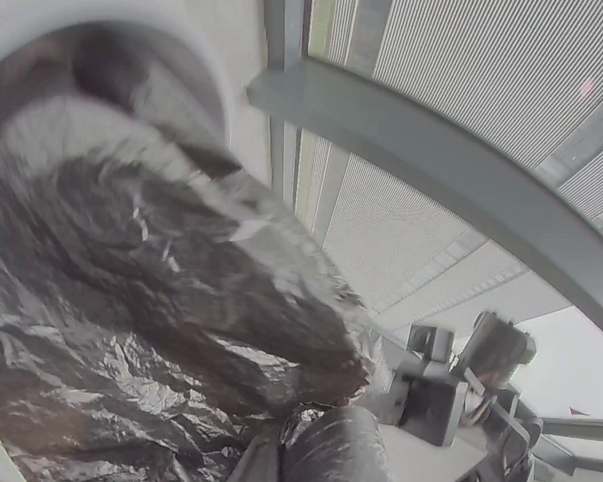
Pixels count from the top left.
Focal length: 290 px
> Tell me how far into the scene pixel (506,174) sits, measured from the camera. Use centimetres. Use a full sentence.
The camera is separated from pixel (506,174) by 54.0 centimetres.
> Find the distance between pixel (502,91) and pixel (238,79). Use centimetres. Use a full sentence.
The Euclidean distance from pixel (502,91) to pixel (238,79) measures 49.8 centimetres.
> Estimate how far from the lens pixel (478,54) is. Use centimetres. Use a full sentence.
Pixel (478,54) lies at roughly 44.3 centimetres from the camera.
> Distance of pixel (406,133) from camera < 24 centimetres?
no
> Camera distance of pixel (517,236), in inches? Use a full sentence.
From the lens, pixel (517,236) is about 19.2 inches away.
